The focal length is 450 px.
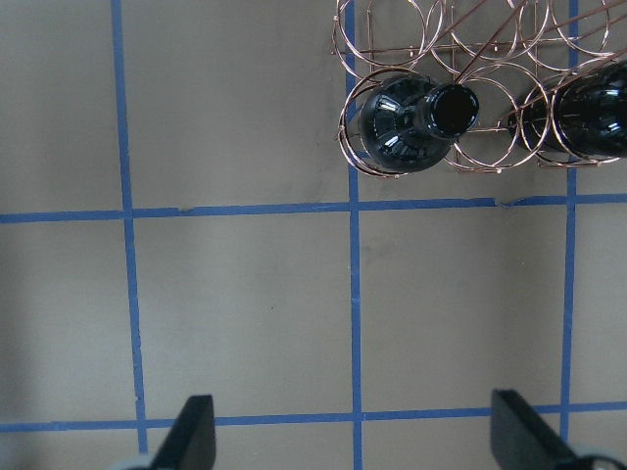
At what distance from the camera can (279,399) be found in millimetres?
510

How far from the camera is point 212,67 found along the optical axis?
1.551 ft

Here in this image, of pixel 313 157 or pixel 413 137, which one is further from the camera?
pixel 313 157

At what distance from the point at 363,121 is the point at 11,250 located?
1.350 feet

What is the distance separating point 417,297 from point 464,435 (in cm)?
17.2

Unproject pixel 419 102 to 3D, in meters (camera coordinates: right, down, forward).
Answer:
(0.058, -0.075, 0.261)

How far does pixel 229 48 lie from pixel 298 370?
1.166 ft

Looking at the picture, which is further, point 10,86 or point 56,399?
point 56,399

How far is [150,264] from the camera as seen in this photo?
0.493 m

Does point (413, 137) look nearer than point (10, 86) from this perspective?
Yes

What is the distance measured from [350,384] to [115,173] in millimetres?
345

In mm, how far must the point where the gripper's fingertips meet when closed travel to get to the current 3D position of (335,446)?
402

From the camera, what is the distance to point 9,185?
0.482 m

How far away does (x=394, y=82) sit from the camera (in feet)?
1.048

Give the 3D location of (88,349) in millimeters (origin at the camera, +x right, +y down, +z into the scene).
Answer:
(-256, 130, 502)

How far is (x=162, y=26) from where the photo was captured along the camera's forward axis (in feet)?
1.535

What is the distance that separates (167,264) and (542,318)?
419 mm

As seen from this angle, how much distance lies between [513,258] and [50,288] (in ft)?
1.670

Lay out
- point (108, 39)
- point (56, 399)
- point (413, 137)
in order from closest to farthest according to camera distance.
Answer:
1. point (413, 137)
2. point (108, 39)
3. point (56, 399)

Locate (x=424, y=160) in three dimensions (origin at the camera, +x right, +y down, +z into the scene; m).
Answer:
(0.074, -0.051, 0.319)

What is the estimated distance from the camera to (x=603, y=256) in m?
0.499

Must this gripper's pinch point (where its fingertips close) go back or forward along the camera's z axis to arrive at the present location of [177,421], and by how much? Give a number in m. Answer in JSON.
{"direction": "back", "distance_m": 0.033}

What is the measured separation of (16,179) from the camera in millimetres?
482

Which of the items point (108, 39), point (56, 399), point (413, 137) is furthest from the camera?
point (56, 399)

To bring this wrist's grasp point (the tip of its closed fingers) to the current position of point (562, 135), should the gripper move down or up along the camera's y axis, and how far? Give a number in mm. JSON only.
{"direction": "up", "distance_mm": 140}

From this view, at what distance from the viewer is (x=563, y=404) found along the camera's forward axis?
51.5 cm

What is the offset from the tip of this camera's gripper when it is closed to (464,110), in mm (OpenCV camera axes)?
(64, -123, 72)
